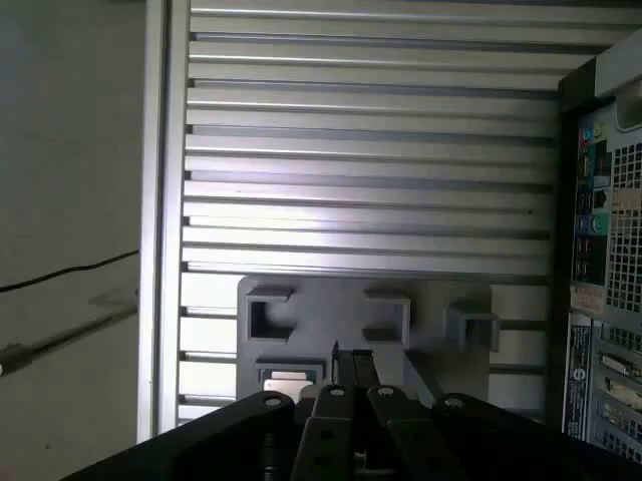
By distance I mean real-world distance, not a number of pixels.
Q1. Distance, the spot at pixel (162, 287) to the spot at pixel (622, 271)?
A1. approx. 35.7 cm

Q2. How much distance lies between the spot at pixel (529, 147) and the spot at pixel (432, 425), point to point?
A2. approx. 31.2 cm

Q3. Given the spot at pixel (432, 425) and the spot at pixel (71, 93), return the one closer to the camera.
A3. the spot at pixel (432, 425)

